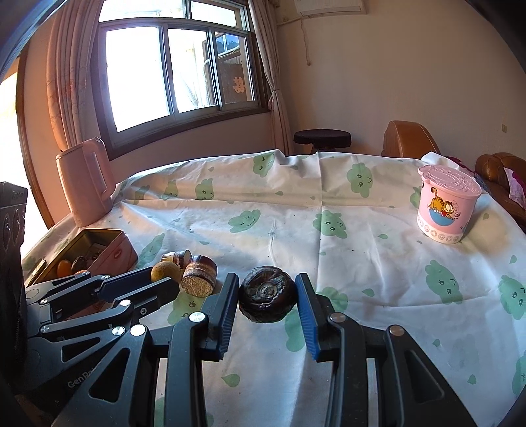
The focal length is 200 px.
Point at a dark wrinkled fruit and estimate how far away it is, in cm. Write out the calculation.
Position in the image: (267, 292)
Edge pixels: (248, 318), (285, 272)
Size in pixels = sqrt((285 - 248)^2 + (318 - 272)^2) = 59 px
Physical size: about 3.4 cm
Depth = focal length * physical size / size in pixels = 200 * 3.4 / 59 = 11.5 cm
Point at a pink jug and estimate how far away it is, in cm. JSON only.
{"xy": [94, 197], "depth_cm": 38.0}
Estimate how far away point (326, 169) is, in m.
0.322
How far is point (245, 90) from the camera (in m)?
1.862
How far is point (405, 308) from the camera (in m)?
0.140
